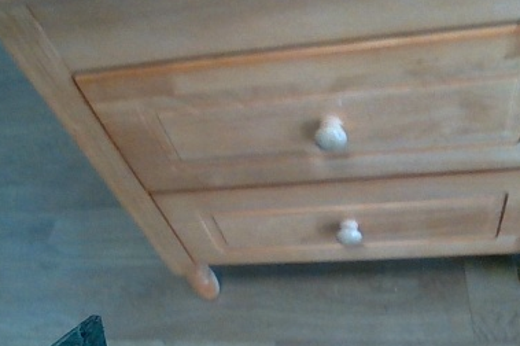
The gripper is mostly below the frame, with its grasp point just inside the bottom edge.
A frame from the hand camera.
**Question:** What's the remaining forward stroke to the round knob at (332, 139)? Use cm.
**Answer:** 31.2

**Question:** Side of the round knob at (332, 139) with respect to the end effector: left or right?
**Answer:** right

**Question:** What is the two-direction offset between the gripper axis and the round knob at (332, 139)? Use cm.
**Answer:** right: 3.3, then down: 9.5

